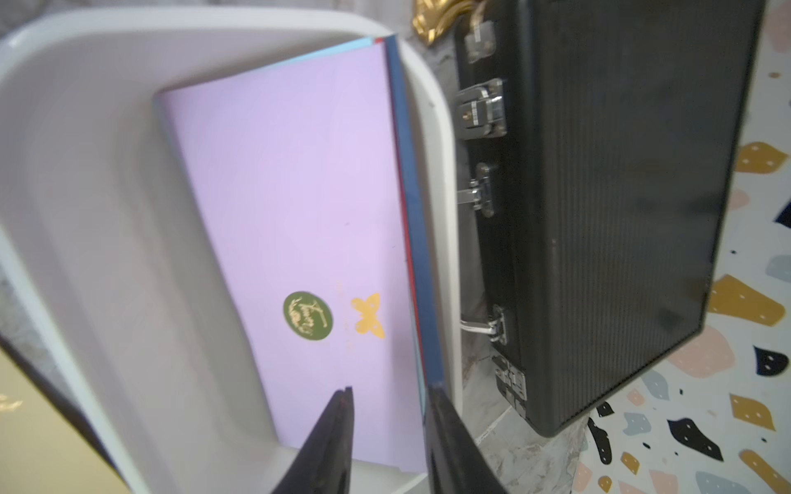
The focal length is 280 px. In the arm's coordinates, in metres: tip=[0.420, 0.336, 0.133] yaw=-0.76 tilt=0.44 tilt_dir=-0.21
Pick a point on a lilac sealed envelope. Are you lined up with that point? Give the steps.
Lilac sealed envelope: at (290, 192)
Going straight down, the gripper lands at: (352, 324)
Gap right in the image ≈ -0.027 m
Gap up in the image ≈ 0.063 m
Image right, in the arm's axes = (cos(yaw), sin(yaw)) = (cos(-0.76), sin(-0.76)) = (0.725, -0.689)
Image up, in the arm's axes = (-sin(yaw), cos(yaw)) = (0.689, 0.725)
Move = gap right × image right + gap up × image up = -0.027 × (0.725, -0.689) + 0.063 × (0.689, 0.725) = (0.024, 0.064) m
Target = tip + move = (0.420, 0.336) + (0.024, 0.064) = (0.444, 0.400) m
Distance to move = √(0.024² + 0.064²) = 0.068 m
Lined up (within 0.02 m)? 0.068 ≥ 0.02, so no
